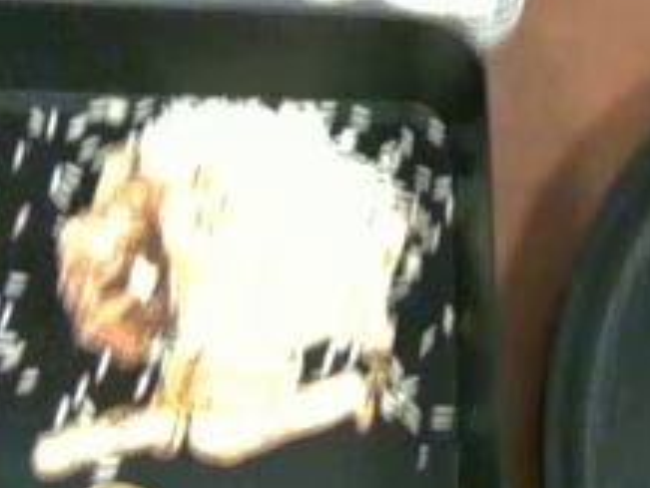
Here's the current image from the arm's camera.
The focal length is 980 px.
In three-dimensional space, how far apart are the spot at pixel x=184, y=261 and the spot at pixel x=327, y=480 in inches? -> Around 3.0 inches, point to point.
From this vantage point, how far off is the spot at pixel x=327, y=480 in inches? -> 11.3 inches, roughly.
what is distance of the spot at pixel x=348, y=357 to the camera
Give it in inches. -> I'd estimate 12.0 inches.
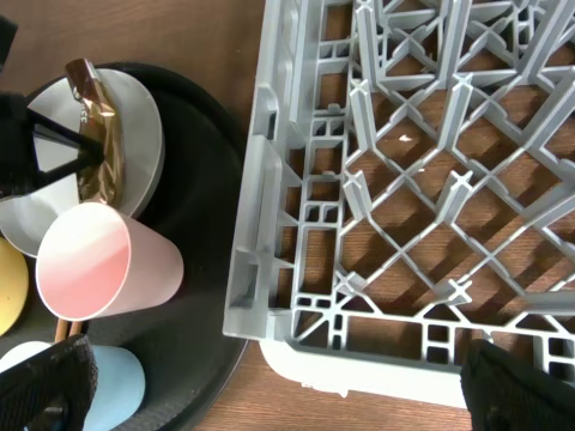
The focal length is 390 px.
In three-dimensional space, how far apart are the spot at pixel x=49, y=406 and the pink cup at pixel x=102, y=269 in inches? -> Around 8.5 inches, point to point.
From this vantage point, how far off is the pink cup at pixel x=102, y=269 in inches? -> 10.9 inches, roughly.
what is distance of the spot at pixel x=520, y=186 to the camera
Give it in inches. -> I'd estimate 10.7 inches.
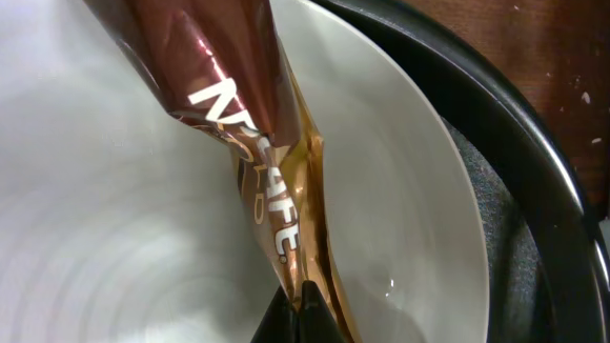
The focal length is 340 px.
In three-dimensional space, how far apart are the pale grey-green plate at pixel x=92, y=220 and the shiny gold-brown wrapper at pixel x=249, y=137 in inches? -> Around 2.1 inches, point to point.
From this vantage point, how far off is the shiny gold-brown wrapper at pixel x=249, y=137 in inches? -> 3.0 inches, roughly.
what is distance of the spot at pixel x=237, y=314 to the camera
Give it in inches. -> I'd estimate 4.4 inches.
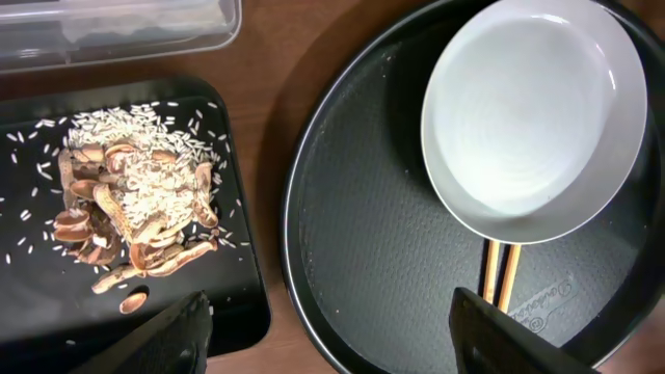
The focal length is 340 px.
In three-dimensional space, how far apart are the black tray at pixel x=238, y=286 and the spot at pixel x=347, y=194 in inches? -> Around 4.4 inches, point to point.
From this vantage point, how far off is the black tray at pixel x=238, y=286 in inches? -> 10.5 inches, roughly.
what is distance of the spot at pixel x=573, y=81 to the camera
Give it in inches. -> I'd estimate 10.5 inches.
